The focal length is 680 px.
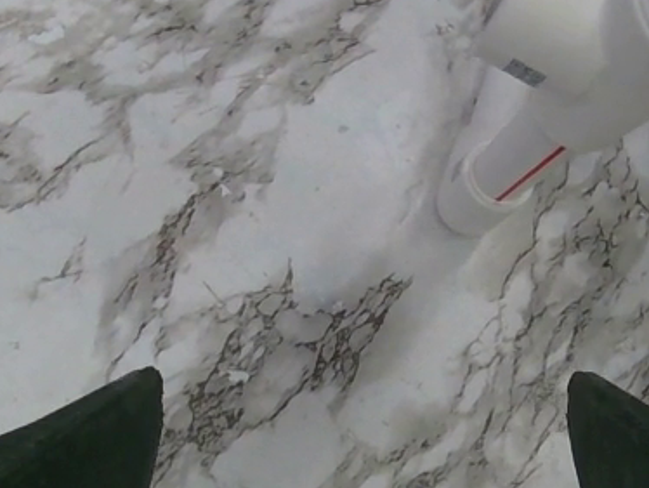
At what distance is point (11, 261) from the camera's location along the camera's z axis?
1.006 feet

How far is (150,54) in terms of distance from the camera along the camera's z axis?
340 millimetres

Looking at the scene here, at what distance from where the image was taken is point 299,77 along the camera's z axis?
347 millimetres

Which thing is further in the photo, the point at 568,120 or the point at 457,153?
the point at 457,153

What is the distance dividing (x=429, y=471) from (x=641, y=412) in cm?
20.8

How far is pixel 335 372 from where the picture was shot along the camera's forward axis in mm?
310

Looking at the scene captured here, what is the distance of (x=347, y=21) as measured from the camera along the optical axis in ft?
1.177

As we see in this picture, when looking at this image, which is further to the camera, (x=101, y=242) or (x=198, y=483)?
(x=101, y=242)

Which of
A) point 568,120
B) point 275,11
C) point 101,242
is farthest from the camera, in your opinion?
point 275,11

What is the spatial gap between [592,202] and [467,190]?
0.100 m

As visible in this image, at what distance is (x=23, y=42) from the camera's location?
1.096 feet

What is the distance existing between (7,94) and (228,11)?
10.9 centimetres

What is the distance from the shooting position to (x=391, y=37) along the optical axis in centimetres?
36.0

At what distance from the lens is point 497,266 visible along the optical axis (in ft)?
1.095

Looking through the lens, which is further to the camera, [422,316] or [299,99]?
[299,99]

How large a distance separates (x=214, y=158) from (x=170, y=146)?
0.020 meters

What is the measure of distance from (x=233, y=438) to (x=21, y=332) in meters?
0.100

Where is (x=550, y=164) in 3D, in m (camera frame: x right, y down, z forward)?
(0.082, -0.029, 0.241)

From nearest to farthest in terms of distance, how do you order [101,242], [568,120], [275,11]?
[568,120]
[101,242]
[275,11]

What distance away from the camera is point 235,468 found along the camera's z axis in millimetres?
294

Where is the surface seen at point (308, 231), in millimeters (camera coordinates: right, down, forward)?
(-7, -5, 326)

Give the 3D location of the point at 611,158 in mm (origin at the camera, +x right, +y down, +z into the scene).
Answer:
(155, -46, 358)

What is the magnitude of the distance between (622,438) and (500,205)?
187 millimetres
